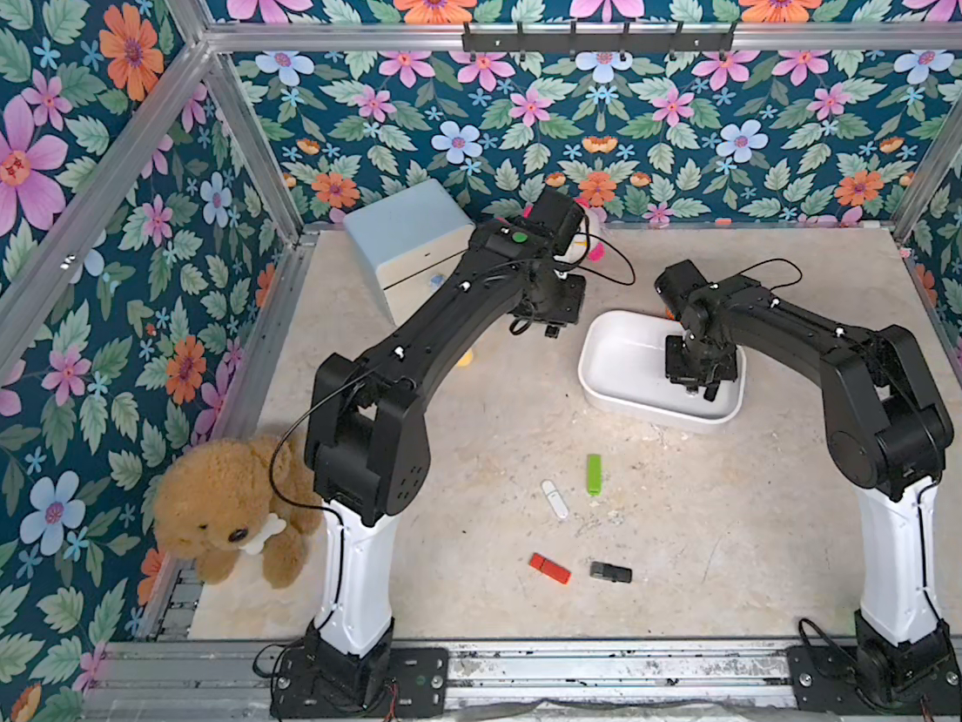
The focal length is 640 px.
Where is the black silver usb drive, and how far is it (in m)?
(603, 570), 0.831 m
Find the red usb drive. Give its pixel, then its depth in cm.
(555, 571), 83.1 cm
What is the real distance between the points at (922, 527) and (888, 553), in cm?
4.1
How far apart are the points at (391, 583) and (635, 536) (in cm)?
32.7
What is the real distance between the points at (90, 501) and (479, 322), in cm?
55.8
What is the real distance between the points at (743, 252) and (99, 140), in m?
1.00
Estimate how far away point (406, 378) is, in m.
0.53
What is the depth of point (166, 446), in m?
0.91
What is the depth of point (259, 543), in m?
0.78
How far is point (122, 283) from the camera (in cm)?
81.6
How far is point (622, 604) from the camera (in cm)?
81.4
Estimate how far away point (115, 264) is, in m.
0.81
